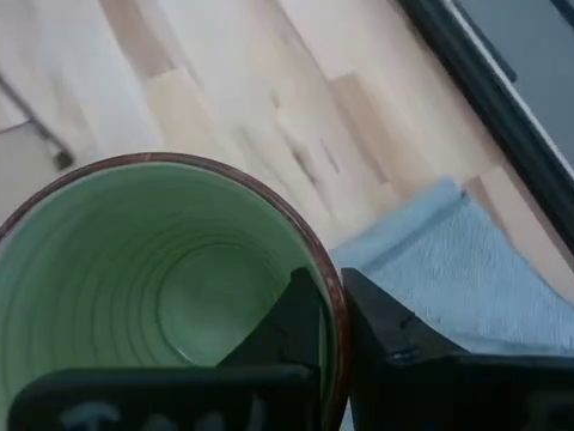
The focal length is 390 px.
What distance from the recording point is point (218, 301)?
0.162 m

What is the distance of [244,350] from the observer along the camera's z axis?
0.206 feet

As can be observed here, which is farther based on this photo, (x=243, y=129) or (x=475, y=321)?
(x=243, y=129)

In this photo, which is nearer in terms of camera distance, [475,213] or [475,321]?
[475,321]

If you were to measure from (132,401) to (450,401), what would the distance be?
0.035m

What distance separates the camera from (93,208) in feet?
0.366

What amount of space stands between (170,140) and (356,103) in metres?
0.144

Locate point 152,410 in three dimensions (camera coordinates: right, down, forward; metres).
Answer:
(-0.013, 0.018, 0.036)

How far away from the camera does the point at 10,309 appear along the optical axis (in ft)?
0.326

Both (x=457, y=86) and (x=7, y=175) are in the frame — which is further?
(x=457, y=86)

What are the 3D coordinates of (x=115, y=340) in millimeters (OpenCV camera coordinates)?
(-61, 45, 137)

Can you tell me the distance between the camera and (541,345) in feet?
0.773

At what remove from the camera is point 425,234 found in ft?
0.837

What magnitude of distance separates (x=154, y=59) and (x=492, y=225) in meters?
0.272

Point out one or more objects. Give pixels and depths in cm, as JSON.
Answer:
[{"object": "folded grey cloth", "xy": [484, 281], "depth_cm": 24.7}, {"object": "green-lined mug", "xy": [144, 281], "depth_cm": 14.6}]

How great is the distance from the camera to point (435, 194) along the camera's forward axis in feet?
0.874

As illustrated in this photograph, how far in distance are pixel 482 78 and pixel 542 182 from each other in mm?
92

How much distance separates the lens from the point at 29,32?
0.289 metres
